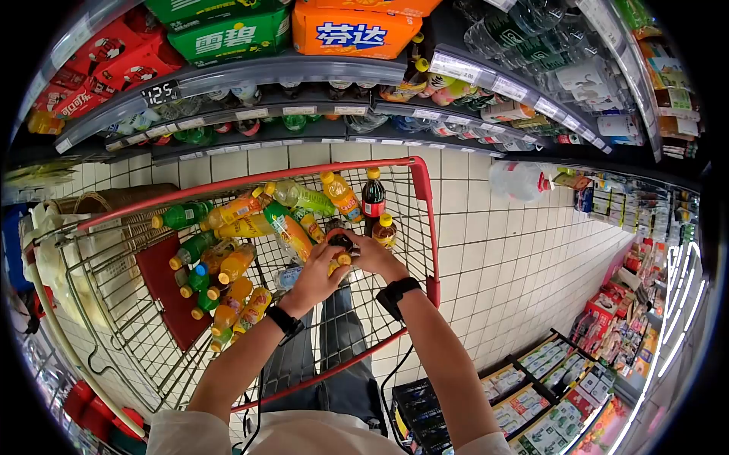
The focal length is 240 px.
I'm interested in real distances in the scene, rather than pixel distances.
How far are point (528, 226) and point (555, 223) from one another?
542 mm

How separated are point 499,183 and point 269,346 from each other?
1.425 m

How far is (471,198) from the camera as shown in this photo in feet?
4.452

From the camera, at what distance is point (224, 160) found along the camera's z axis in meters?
1.025

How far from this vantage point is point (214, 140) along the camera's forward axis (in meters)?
0.852

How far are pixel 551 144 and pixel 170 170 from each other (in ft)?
6.468

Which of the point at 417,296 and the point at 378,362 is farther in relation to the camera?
the point at 378,362

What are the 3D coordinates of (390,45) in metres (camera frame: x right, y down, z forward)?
(0.048, -0.289, 0.289)

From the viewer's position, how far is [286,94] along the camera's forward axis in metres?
0.536

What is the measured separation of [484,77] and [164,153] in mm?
1261

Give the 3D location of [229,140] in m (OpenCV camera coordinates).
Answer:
(-0.581, -0.386, 0.881)

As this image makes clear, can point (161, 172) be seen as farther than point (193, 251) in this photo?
Yes

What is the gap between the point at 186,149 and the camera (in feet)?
2.851

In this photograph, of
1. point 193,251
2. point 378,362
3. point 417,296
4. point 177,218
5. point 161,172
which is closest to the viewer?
point 417,296

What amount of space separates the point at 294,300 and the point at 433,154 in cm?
109.1

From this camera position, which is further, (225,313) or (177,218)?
(225,313)

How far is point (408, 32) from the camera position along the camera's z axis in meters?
0.253

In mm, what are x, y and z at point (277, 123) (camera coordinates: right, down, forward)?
(-323, -406, 819)

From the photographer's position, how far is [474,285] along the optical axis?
1530 millimetres

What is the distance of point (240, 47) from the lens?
248mm

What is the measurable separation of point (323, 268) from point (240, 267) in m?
0.253

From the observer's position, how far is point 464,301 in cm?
155.0

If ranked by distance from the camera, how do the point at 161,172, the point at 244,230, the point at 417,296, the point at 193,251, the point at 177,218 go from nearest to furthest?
1. the point at 417,296
2. the point at 177,218
3. the point at 193,251
4. the point at 244,230
5. the point at 161,172
